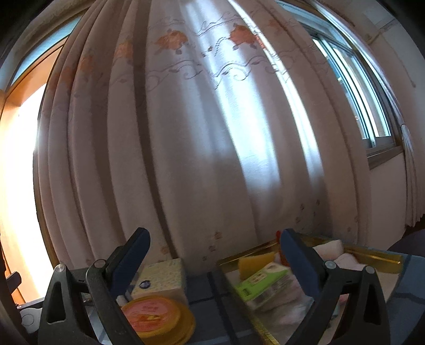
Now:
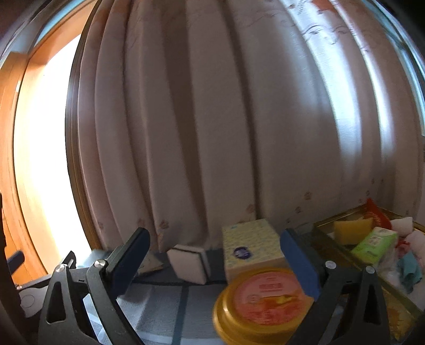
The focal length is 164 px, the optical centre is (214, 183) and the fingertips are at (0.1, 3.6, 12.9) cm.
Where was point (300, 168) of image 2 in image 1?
[202, 212]
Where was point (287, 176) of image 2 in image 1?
[191, 221]
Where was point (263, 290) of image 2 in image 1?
[144, 310]
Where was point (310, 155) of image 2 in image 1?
[210, 200]
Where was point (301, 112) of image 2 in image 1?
[196, 163]
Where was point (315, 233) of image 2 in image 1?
[218, 271]
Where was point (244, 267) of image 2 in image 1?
[142, 294]
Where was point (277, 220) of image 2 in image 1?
[192, 259]
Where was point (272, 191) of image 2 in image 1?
[180, 234]
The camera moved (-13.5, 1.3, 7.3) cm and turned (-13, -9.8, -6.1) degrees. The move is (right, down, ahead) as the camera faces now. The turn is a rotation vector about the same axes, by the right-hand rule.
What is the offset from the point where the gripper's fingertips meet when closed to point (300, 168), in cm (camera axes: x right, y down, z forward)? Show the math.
In image 1: (202, 212)
Lens distortion: too large to triangulate
Depth: about 28.5 cm
Right of the camera: about 16.7 cm
Down from the camera: about -2.9 cm
Offset = (right, down, depth) - fingertips = (16.7, -2.9, 28.5) - (0.1, 3.6, 12.9) = (16.6, -6.5, 15.6) cm
Would closing now pinch that exact spot? no
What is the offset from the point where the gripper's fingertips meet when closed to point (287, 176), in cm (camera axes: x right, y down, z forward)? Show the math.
In image 1: (191, 221)
Lens distortion: too large to triangulate
Depth: about 29.1 cm
Right of the camera: about 14.0 cm
Down from the camera: about -1.3 cm
Offset = (right, down, depth) - fingertips = (14.0, -1.3, 29.1) - (0.1, 3.6, 12.9) = (13.9, -4.9, 16.2) cm
Would closing now pinch that exact spot? no
